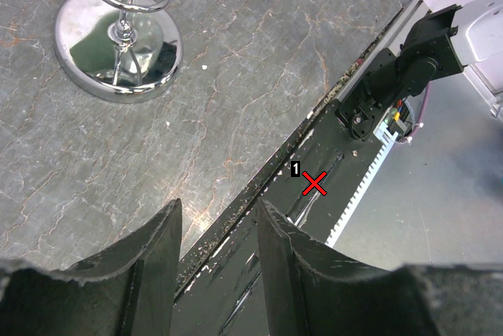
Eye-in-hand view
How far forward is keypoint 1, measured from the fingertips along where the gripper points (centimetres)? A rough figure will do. About 18 centimetres
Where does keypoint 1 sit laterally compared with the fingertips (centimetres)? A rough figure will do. Right 13 centimetres
